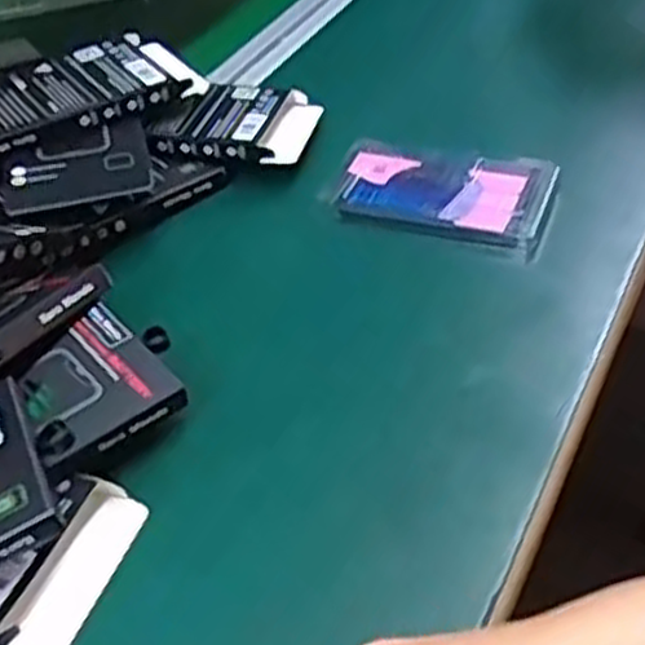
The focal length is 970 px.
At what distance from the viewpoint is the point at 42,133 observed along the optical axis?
1.807ft

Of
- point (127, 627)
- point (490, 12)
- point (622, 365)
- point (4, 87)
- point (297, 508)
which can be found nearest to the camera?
point (127, 627)

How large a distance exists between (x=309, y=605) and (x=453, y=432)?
9.9 centimetres

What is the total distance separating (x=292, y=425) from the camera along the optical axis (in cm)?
45.4

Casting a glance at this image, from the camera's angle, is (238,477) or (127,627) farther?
(238,477)

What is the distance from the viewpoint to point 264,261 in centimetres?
52.1

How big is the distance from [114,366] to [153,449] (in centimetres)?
4.1

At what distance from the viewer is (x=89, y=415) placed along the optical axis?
425mm

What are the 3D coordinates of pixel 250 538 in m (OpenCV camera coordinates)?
(-0.030, 0.091, 0.415)

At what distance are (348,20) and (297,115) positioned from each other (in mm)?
298

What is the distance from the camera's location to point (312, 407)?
459 mm

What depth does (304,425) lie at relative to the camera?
453mm

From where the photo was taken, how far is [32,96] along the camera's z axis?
0.574 meters

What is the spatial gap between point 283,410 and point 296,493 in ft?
0.150

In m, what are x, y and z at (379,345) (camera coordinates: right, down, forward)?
(0.028, 0.011, 0.471)

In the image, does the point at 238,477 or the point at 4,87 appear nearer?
the point at 238,477

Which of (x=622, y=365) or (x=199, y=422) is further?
(x=622, y=365)

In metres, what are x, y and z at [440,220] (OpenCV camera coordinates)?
(0.065, -0.057, 0.530)

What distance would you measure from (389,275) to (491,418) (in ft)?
0.339

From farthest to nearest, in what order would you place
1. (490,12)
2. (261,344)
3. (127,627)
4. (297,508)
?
(490,12)
(261,344)
(297,508)
(127,627)

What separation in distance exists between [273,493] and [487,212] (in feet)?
0.663

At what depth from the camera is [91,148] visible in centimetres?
55.4

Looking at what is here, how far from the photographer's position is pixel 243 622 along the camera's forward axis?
1.284 feet
